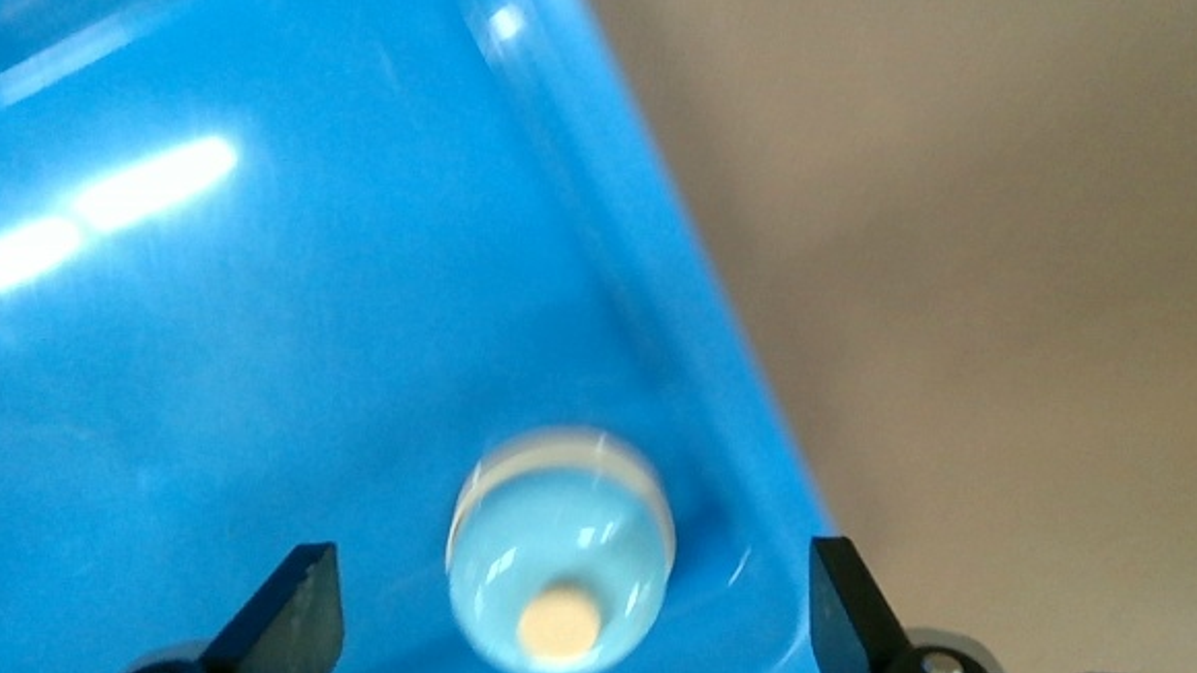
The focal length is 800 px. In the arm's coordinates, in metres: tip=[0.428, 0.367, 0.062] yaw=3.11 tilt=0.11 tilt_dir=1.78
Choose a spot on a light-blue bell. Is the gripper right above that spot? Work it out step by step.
Light-blue bell: pixel (564, 550)
Going straight down, the gripper lands at: (580, 445)
Error right in the picture ≈ -0.004 m
Error up in the picture ≈ -0.017 m
Picture right, in the arm's axes = (cos(yaw), sin(yaw)) = (cos(3.11), sin(3.11)) = (-1.000, 0.032)
Picture up, in the arm's axes = (-sin(yaw), cos(yaw)) = (-0.032, -1.000)
Move = error right * picture right + error up * picture up = -0.004 * (-1.000, 0.032) + (-0.017) * (-0.032, -1.000) = (0.005, 0.017) m
Target = tip + move = (0.428, 0.367) + (0.005, 0.017) = (0.433, 0.384) m
Distance to move = sqrt(0.005^2 + 0.017^2) = 0.018 m
Lined up (within 0.02 m)? 0.018 < 0.02, so yes
